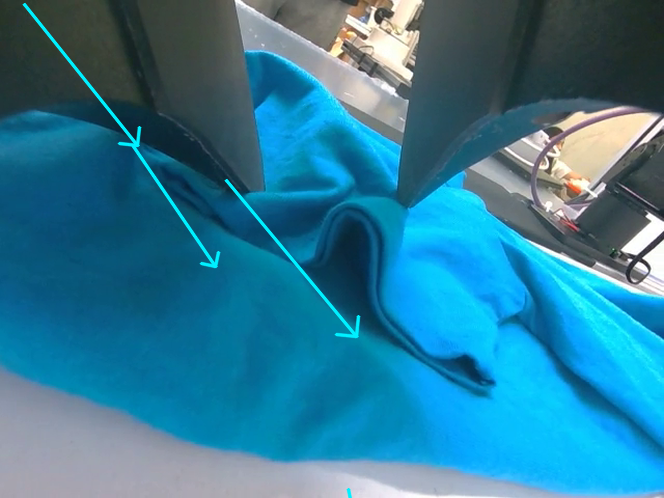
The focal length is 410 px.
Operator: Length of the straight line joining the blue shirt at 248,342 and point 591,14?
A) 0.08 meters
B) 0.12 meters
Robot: A
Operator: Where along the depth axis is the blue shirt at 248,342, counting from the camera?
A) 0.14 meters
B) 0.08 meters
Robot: B
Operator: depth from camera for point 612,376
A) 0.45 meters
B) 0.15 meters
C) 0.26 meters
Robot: B
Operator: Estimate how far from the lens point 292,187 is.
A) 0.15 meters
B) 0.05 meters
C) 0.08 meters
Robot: A
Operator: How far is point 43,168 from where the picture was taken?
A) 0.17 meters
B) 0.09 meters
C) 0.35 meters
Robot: B
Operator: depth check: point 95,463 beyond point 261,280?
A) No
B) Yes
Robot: A
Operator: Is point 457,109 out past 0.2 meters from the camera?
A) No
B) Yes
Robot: A
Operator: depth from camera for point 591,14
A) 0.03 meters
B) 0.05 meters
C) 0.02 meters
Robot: B
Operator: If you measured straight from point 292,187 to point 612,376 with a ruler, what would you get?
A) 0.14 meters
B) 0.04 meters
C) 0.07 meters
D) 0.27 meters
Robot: A
